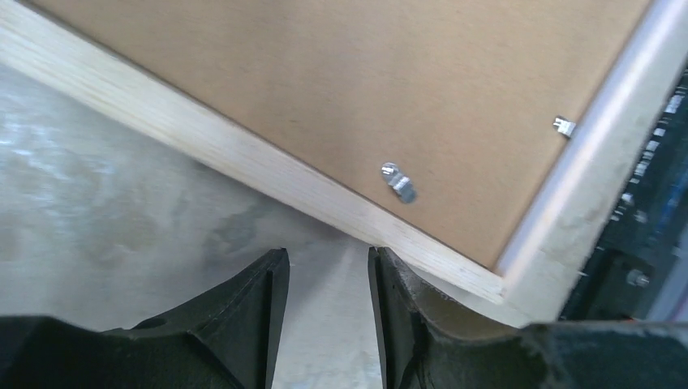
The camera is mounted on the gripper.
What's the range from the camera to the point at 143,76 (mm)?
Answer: about 96 millimetres
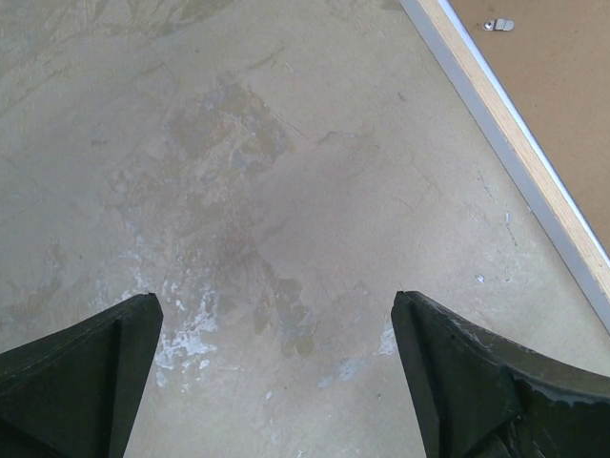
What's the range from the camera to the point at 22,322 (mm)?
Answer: about 291 millimetres
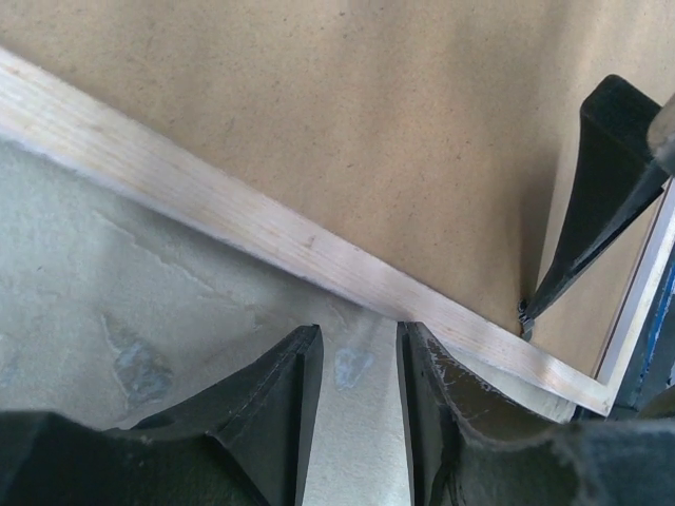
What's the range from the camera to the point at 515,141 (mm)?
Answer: about 177 millimetres
